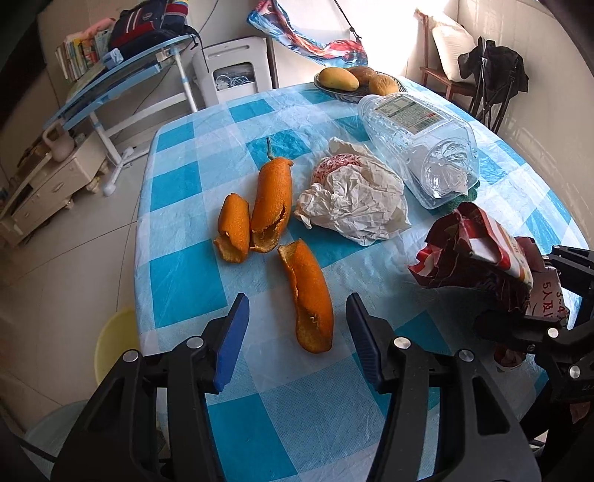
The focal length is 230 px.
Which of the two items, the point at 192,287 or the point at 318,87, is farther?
the point at 318,87

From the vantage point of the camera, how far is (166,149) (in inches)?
9.51

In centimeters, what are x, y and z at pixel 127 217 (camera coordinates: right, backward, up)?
(-73.0, -79.7, 10.1)

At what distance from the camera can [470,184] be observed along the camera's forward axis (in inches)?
4.96

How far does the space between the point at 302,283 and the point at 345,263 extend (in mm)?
34

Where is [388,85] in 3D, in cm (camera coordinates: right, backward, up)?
(13.3, -25.5, 22.4)

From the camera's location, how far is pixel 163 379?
0.061 metres

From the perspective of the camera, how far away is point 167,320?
127mm

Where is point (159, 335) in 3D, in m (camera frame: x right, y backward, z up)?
(-0.089, -0.121, -0.062)

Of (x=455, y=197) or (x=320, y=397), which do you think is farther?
(x=455, y=197)

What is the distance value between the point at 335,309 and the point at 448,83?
4.334ft

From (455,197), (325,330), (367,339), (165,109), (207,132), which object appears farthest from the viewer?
(165,109)

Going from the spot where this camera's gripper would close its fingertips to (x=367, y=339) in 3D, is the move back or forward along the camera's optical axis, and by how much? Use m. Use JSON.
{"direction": "back", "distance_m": 0.050}

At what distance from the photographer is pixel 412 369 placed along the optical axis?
0.193 feet

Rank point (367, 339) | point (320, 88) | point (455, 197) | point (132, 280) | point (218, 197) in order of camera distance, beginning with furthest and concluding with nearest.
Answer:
point (132, 280), point (320, 88), point (218, 197), point (455, 197), point (367, 339)

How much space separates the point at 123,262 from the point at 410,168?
0.906m

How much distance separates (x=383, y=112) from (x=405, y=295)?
0.454 ft

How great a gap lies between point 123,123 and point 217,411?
1409mm

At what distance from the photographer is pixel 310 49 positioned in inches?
30.71

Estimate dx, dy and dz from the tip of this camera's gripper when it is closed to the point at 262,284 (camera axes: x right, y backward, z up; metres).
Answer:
(-0.020, -0.009, 0.008)

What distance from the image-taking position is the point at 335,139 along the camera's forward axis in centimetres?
18.8

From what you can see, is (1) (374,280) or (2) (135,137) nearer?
(1) (374,280)

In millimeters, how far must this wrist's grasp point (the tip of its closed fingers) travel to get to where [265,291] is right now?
20

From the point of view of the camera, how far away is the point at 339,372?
0.107 meters

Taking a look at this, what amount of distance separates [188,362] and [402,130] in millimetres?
165

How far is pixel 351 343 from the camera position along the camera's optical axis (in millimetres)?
116

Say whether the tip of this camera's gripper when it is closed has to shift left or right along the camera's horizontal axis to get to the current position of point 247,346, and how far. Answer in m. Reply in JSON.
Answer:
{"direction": "left", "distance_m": 0.027}
